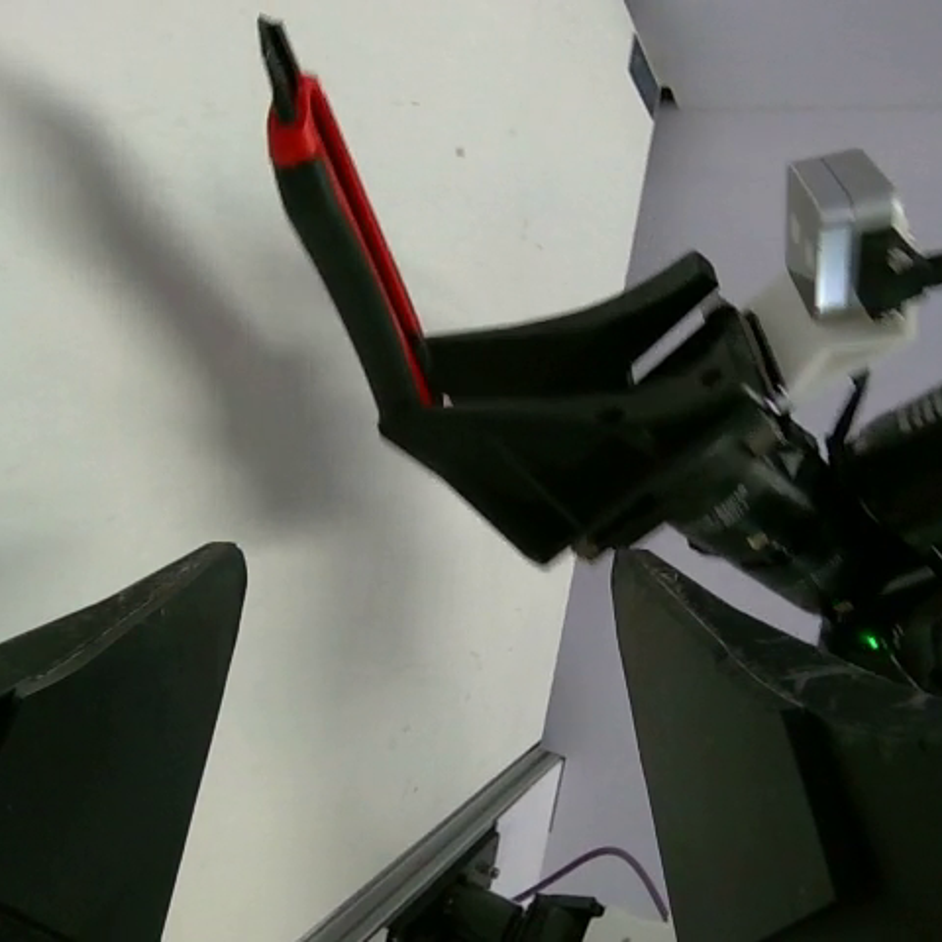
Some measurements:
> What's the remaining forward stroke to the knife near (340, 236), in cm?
Roughly 12.0 cm ahead of the tips.
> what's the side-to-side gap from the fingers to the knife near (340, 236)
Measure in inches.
My estimate is 1.1 in to the left.
